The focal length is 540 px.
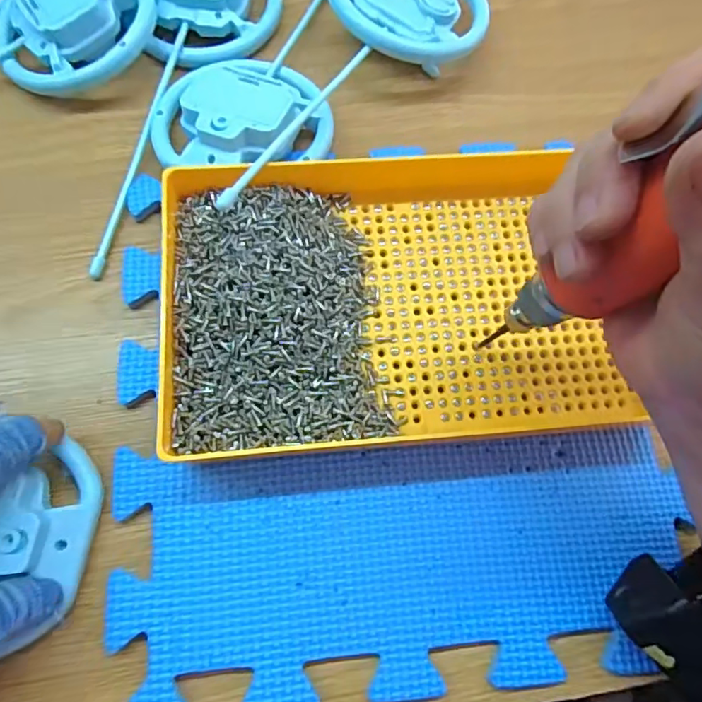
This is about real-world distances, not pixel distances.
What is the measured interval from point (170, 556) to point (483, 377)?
0.568ft

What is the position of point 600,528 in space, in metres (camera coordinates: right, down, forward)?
(0.122, 0.087, 0.269)

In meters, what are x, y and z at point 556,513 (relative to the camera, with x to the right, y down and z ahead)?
(0.101, 0.080, 0.269)

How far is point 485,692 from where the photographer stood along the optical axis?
0.252 m

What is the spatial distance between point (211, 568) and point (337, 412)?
9.2cm

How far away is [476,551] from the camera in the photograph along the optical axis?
26.2cm

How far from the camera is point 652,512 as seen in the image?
0.888ft

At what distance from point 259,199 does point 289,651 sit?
0.218 meters

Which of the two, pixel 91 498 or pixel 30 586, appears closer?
pixel 30 586

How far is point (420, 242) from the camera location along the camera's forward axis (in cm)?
29.9

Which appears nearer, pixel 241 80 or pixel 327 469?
pixel 327 469

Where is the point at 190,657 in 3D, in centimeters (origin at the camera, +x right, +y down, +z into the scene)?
(-7.0, 13.5, 24.2)

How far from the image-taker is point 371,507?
26.6 cm

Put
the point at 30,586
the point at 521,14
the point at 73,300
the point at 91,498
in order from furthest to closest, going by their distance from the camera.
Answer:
1. the point at 521,14
2. the point at 73,300
3. the point at 91,498
4. the point at 30,586

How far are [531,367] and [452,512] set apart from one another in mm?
83

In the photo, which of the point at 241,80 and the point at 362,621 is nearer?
the point at 362,621

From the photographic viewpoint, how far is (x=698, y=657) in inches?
8.81

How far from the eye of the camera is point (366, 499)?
267mm

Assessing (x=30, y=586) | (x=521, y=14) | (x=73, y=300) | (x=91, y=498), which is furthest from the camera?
(x=521, y=14)

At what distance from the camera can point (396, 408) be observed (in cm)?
26.9

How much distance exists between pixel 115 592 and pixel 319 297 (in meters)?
0.163

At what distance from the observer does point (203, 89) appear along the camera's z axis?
0.310 metres

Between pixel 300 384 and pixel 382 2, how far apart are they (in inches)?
9.91
